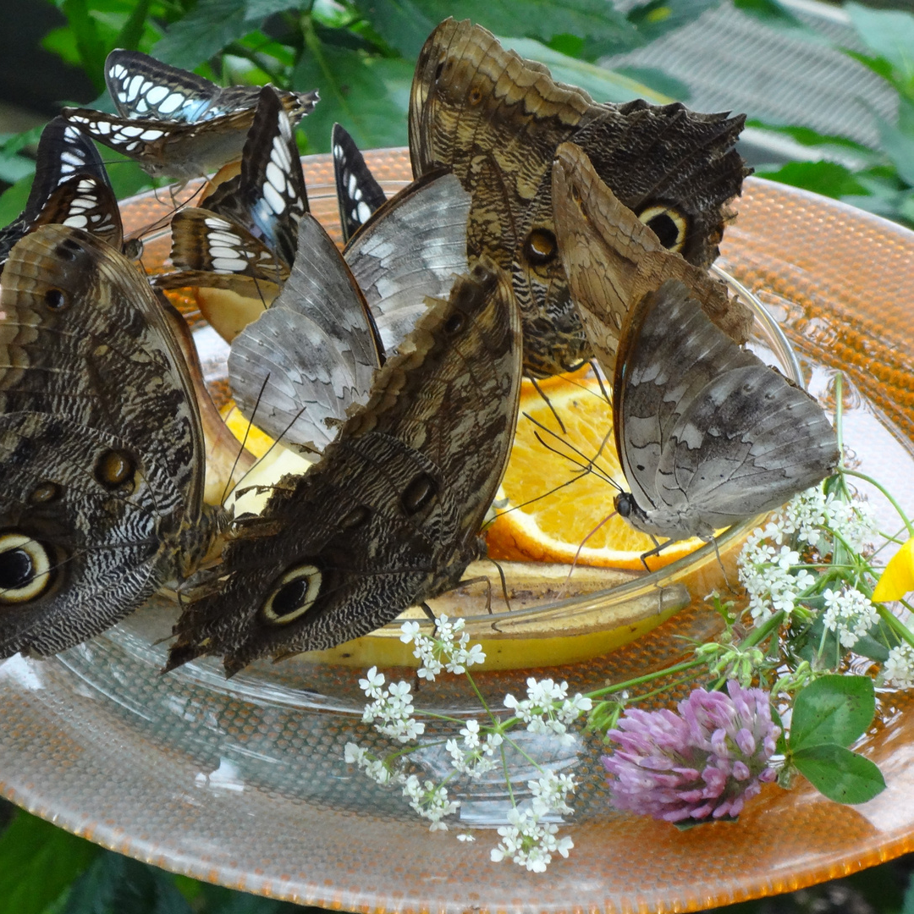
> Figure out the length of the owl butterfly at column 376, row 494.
That's around 8.1 cm.
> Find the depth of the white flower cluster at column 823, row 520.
Looks like 30.9 cm.
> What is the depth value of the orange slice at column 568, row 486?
Estimated at 36.5 cm.
